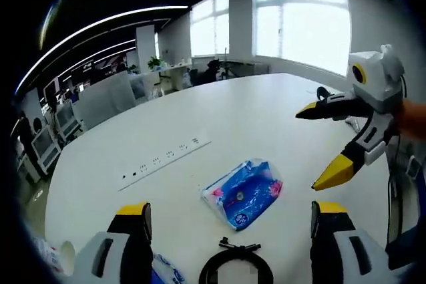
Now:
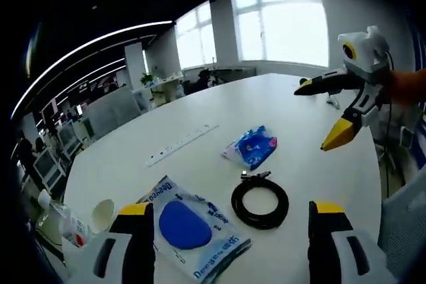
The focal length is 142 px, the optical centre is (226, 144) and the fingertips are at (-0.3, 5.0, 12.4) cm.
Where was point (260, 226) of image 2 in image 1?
out of view
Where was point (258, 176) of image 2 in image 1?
[243, 247]
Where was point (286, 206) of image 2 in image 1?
out of view
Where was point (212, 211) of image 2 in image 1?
[177, 280]
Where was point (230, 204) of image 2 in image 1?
[197, 282]
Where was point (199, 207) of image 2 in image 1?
[163, 270]
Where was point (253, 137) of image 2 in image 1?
[249, 179]
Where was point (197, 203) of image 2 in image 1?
[161, 264]
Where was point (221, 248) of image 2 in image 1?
out of view
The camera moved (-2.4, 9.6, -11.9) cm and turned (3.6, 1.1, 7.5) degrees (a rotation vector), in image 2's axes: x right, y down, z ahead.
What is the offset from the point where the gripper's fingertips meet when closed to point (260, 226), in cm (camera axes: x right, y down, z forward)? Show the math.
Same point in image 1: out of view, so can't triangulate
Depth by eye ≈ 19.9 cm
Right of the camera ≈ 5.5 cm
Down from the camera ≈ 13.4 cm
Offset = (right, down, depth) - fingertips = (5.5, 13.4, 19.9) - (-0.3, 5.0, 12.4) = (5.8, 8.4, 7.5) cm
If I closed now, would that point be between the fingertips? no
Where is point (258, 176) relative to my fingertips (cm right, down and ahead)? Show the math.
Same point in image 1: (243, 247)
Lens distortion: too large to triangulate
Depth by eye ≈ 27.6 cm
Right of the camera ≈ 6.5 cm
Down from the camera ≈ 6.3 cm
Offset = (right, down, depth) - fingertips = (6.5, 6.3, 27.6) - (-0.3, 5.0, 12.4) = (6.8, 1.3, 15.2) cm
If I closed now, would that point be between the fingertips? no
